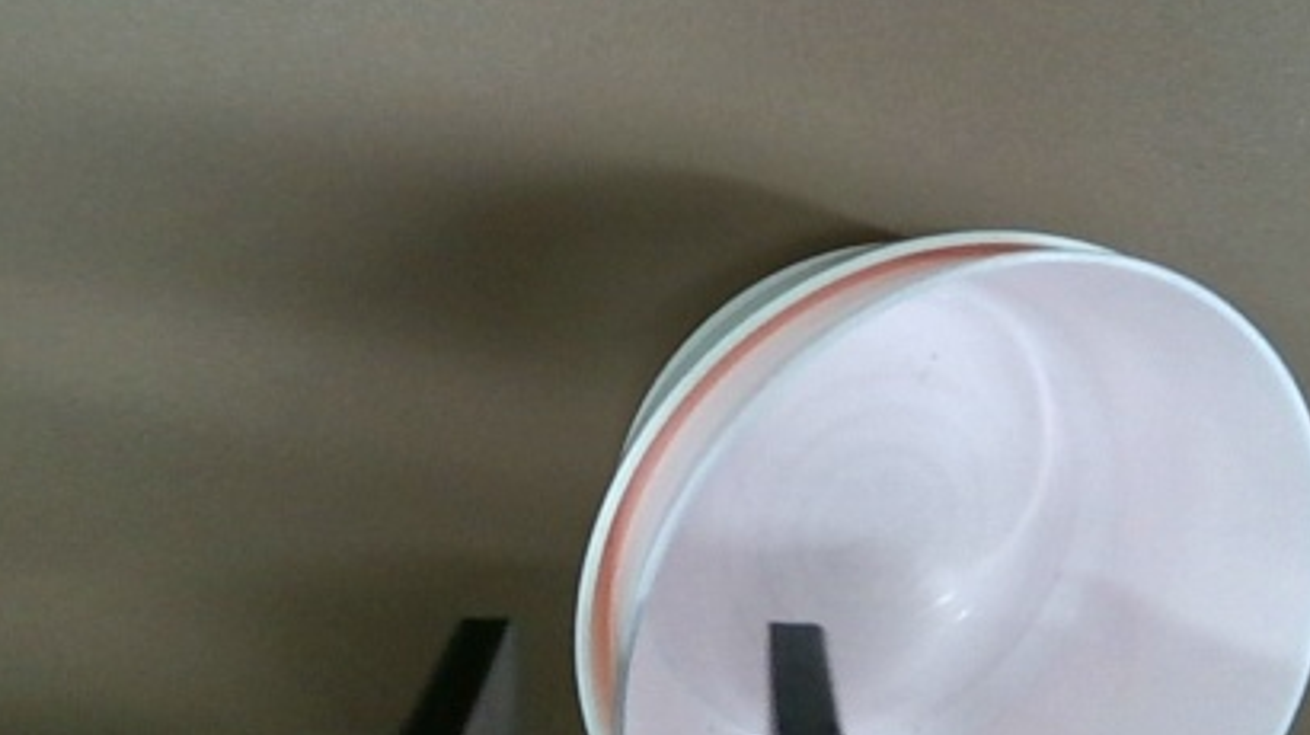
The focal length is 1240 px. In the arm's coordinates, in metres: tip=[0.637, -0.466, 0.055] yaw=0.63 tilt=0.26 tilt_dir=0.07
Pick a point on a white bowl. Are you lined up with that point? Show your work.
White bowl: at (647, 480)
Going straight down, the gripper lands at: (634, 679)
Error right in the picture ~ 0.005 m
Error up in the picture ~ 0.025 m
Picture right, in the arm's axes = (cos(yaw), sin(yaw)) = (cos(0.63), sin(0.63)) = (0.808, 0.589)
Picture up, in the arm's axes = (-sin(yaw), cos(yaw)) = (-0.589, 0.808)
Move = error right * picture right + error up * picture up = 0.005 * (0.808, 0.589) + 0.025 * (-0.589, 0.808) = (-0.011, 0.023) m
New position = tip + move = (0.637, -0.466) + (-0.011, 0.023) = (0.626, -0.443) m
Distance to move = sqrt((-0.011)**2 + 0.023**2) = 0.025 m
Lined up (within 0.02 m)? 0.025 >= 0.02, so no
